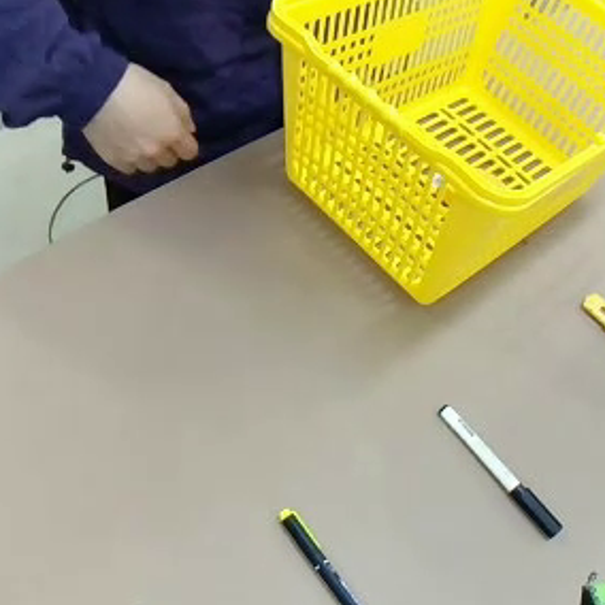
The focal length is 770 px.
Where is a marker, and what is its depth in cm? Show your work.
Location: (522, 497)
Edge pixels: (442, 407), (556, 533)
Apparent size = sqrt((556 - 442)^2 + (533 - 407)^2) = 170 px
True size ≈ 13.7 cm
Distance = focal length * true size / apparent size = 770 * 13.7 / 170 = 62.1 cm
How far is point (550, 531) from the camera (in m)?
0.577
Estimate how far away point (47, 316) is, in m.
0.597
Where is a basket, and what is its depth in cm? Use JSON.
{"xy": [467, 84], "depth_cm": 81.5}
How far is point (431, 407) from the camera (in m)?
0.620
